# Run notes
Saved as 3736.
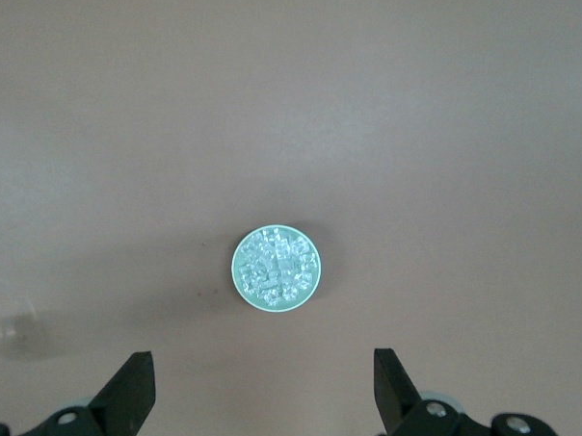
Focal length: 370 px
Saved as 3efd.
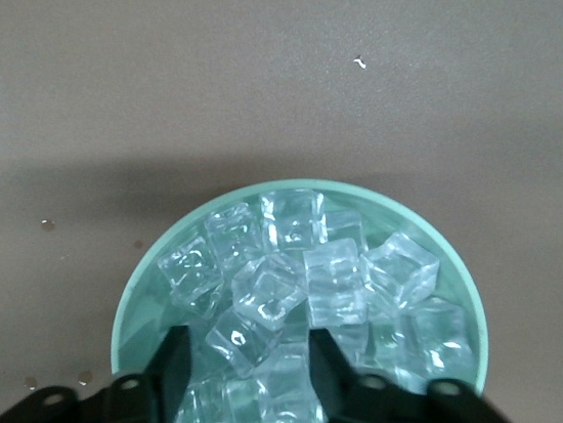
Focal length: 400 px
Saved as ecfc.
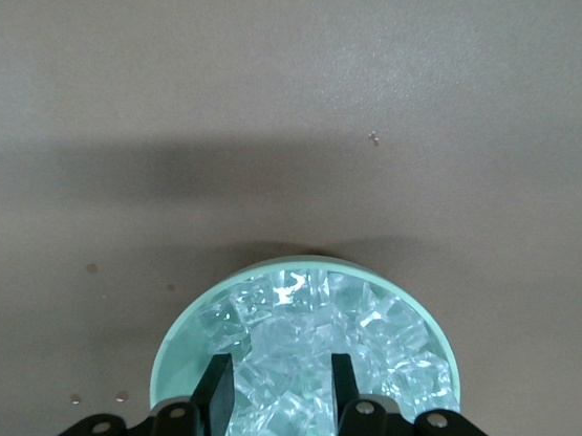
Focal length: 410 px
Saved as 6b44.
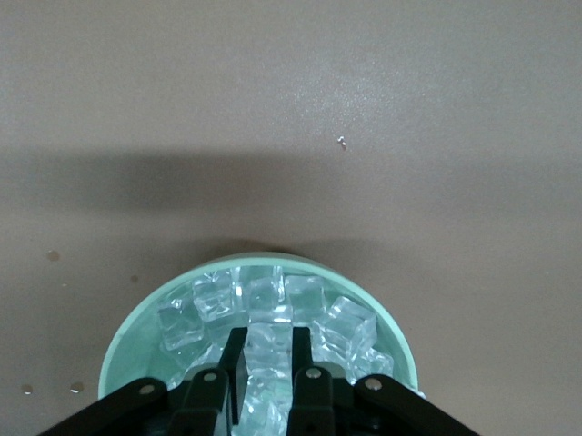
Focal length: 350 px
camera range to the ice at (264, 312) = 166 millimetres
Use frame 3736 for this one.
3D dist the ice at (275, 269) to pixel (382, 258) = 180 millimetres
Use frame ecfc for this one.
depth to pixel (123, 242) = 216 millimetres
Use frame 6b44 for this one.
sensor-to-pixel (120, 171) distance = 177 millimetres
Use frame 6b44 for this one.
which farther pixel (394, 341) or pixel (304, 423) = pixel (394, 341)
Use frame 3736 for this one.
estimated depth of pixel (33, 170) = 589 millimetres
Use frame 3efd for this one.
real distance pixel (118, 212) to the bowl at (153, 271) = 51 millimetres
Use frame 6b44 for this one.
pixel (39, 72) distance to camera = 165 millimetres
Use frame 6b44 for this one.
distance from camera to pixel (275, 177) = 180 millimetres
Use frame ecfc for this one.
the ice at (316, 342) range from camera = 183 millimetres
